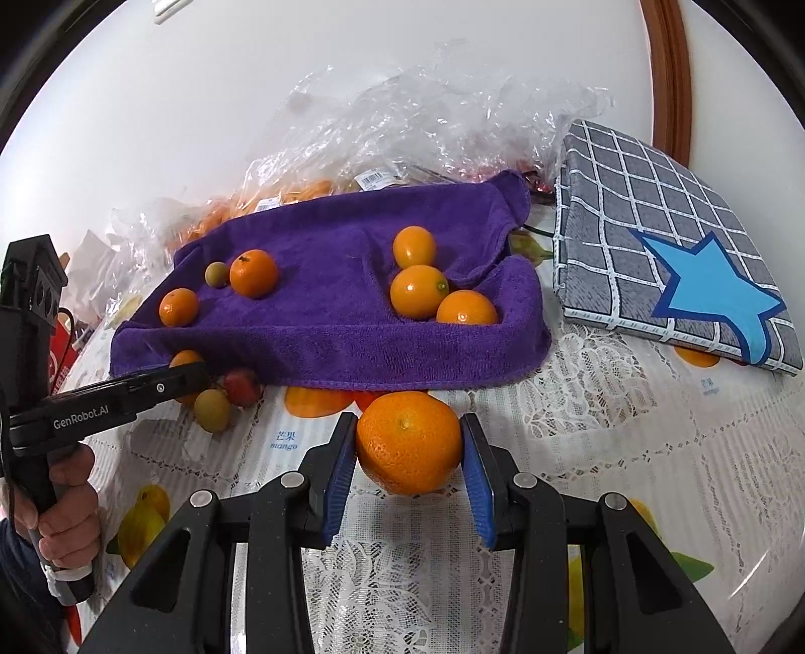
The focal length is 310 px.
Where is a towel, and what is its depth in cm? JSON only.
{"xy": [352, 347], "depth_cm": 14.7}
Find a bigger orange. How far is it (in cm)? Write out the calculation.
Position in the image: (409, 441)
Opposite edges: (356, 443), (461, 443)
Size in the image = 461 - 356 = 105 px
Real size: about 3.6 cm
Depth = focal length * real size / size in the image = 310 * 3.6 / 105 = 10.6 cm
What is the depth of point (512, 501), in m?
0.071
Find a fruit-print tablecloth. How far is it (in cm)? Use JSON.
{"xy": [604, 428], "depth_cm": 12.3}
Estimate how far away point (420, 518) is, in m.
0.113
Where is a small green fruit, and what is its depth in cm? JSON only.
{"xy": [213, 410], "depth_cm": 14.8}
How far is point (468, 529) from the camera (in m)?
0.106
